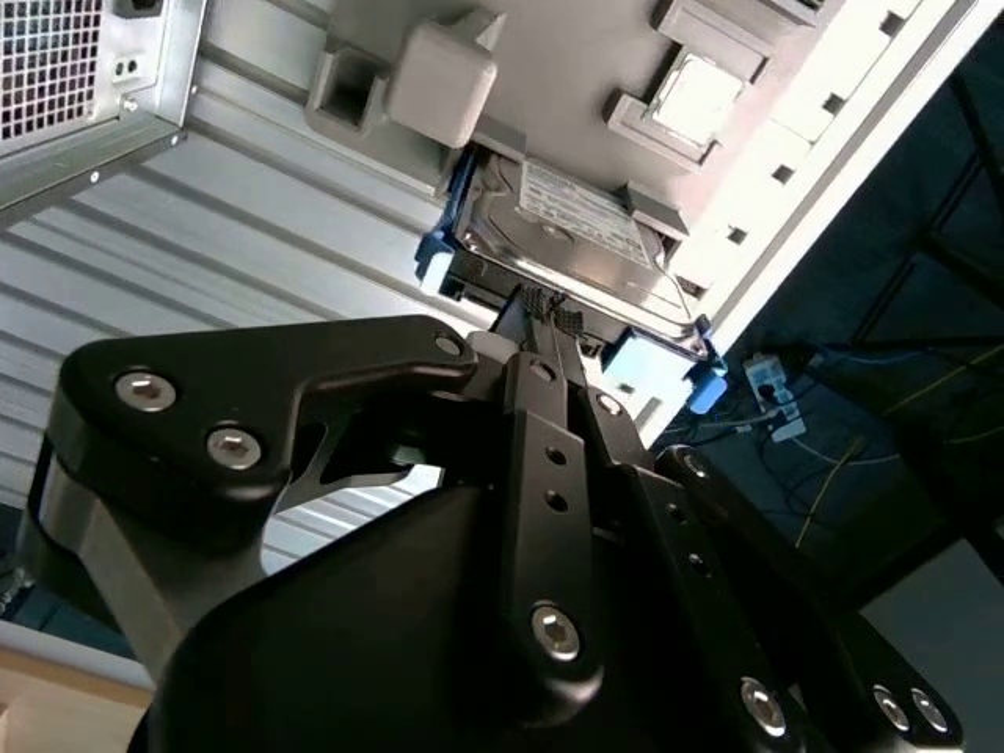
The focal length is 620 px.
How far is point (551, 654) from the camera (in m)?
0.062
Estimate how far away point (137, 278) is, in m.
0.389
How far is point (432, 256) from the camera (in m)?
0.197
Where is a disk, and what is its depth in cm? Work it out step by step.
Pixel: (581, 234)
Endpoints: (461, 213), (690, 315)
Size in pixels = sqrt((690 - 461)^2 + (315 - 213)^2) = 251 px
Real size: about 9.4 cm
Depth = focal length * real size / size in pixels = 620 * 9.4 / 251 = 23.2 cm
